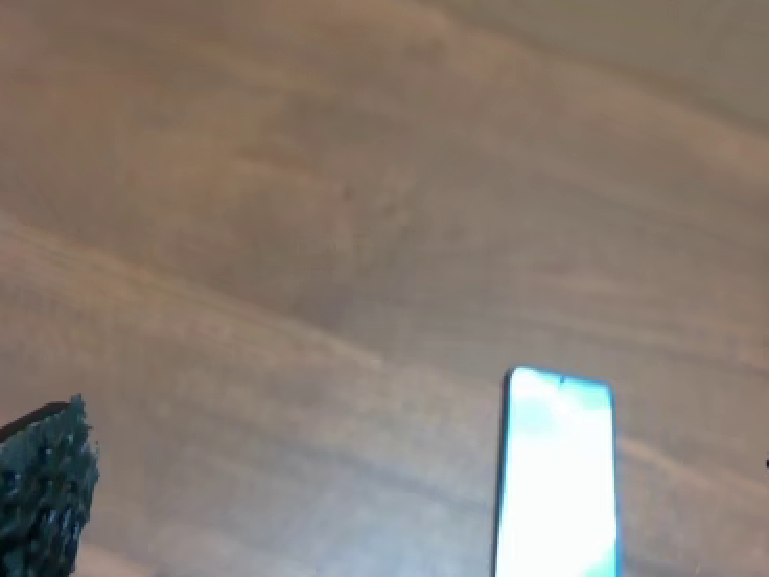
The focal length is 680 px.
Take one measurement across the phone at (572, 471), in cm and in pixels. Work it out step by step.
True size ≈ 7.5 cm
Edges: (502, 471), (613, 471)
Size in pixels = 613 - 502 = 111 px
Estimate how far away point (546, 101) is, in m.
0.65
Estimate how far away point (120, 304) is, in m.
0.44
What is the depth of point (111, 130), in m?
0.52
